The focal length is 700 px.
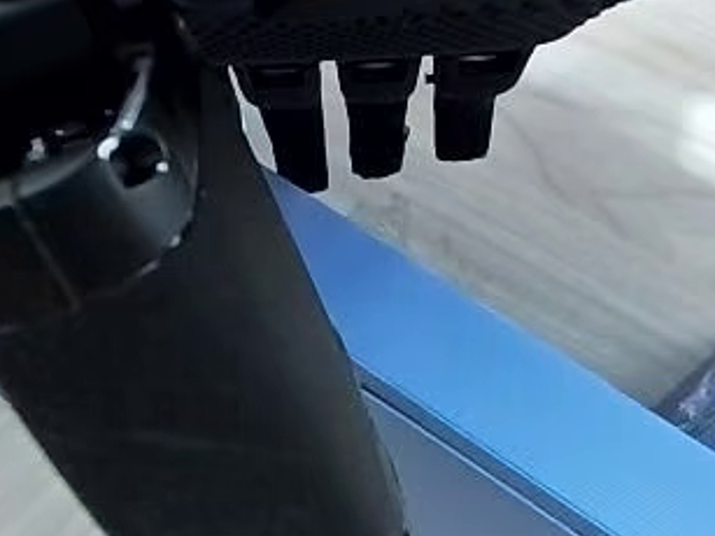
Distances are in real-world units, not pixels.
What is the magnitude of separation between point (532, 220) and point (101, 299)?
201 mm

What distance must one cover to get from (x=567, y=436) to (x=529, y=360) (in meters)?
0.018

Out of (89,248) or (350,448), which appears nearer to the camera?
(89,248)

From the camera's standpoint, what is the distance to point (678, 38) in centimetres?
20.3

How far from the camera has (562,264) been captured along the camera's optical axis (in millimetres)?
245

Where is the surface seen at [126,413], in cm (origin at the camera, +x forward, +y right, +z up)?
(6.4, -2.1, -1.3)

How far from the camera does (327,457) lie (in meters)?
0.076

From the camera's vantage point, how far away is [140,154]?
5.5cm

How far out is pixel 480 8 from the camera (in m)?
0.064

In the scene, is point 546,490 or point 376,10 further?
point 546,490

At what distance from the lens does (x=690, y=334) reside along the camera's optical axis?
241 mm

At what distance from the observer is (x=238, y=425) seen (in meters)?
0.068

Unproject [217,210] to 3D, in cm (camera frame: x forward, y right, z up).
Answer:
(6.2, -1.3, 0.5)

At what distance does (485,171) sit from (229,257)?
0.186 m

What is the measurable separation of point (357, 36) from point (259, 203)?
0.019 m

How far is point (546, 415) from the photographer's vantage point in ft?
0.493

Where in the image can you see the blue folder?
[543,420]

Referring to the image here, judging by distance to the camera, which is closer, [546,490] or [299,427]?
[299,427]
